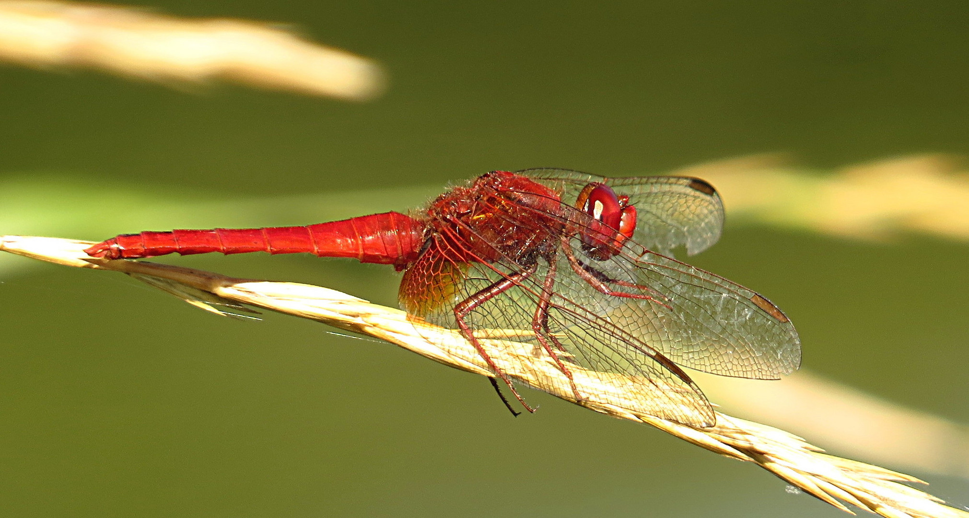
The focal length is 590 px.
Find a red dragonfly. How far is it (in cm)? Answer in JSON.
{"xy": [551, 276], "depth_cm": 4.3}
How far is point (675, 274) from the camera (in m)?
0.040
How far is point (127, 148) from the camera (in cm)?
5.8
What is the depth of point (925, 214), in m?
0.062
